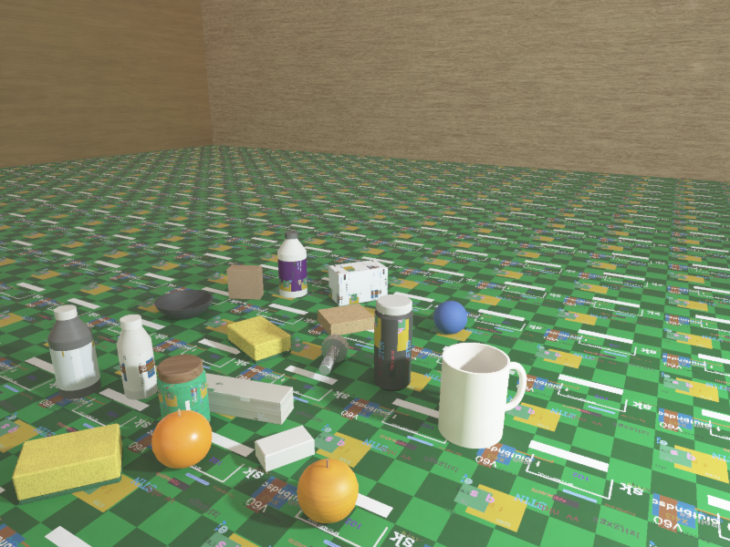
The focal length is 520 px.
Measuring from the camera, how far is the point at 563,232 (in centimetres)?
181.4

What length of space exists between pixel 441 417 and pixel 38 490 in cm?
50.6

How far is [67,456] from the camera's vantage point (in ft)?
2.069

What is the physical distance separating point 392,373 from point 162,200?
5.963 ft

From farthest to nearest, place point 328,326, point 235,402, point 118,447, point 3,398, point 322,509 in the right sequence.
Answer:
point 328,326 → point 3,398 → point 235,402 → point 118,447 → point 322,509

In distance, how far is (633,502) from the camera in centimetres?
62.0

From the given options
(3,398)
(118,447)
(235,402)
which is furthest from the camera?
(3,398)

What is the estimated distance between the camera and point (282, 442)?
2.240 feet

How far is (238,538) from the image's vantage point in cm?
56.7

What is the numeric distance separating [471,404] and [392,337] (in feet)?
0.557

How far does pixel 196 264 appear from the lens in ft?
4.778

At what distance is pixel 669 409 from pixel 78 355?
90.9 cm

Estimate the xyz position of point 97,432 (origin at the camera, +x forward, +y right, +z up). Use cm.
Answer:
(67.5, -34.5, -20.5)

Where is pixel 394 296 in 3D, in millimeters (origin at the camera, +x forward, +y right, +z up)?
(837, 47, -37)

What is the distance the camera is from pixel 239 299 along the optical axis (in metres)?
1.217

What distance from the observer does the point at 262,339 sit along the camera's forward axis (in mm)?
939

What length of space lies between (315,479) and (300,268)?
0.693 metres

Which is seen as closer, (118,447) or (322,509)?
(322,509)

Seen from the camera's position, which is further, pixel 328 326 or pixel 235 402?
pixel 328 326

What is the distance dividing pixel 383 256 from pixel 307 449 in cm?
90.6

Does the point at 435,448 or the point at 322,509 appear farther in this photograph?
the point at 435,448

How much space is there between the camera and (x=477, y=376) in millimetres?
677

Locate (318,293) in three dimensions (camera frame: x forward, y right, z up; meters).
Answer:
(1.258, -0.113, -0.047)
